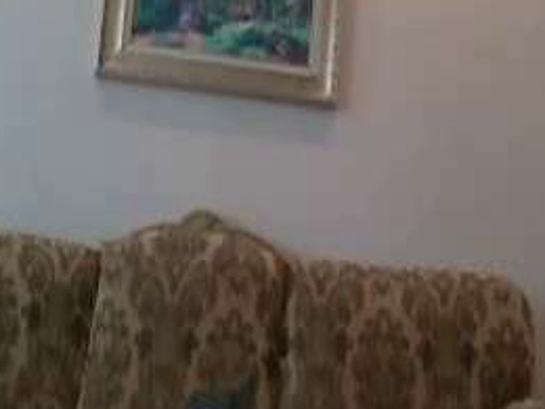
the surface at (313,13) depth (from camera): 2.36 m.
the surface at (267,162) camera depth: 2.32 m.
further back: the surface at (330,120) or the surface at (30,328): The surface at (330,120).
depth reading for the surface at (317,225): 2.29 m.
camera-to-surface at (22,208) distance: 2.30 m.
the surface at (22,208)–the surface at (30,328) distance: 0.43 m.
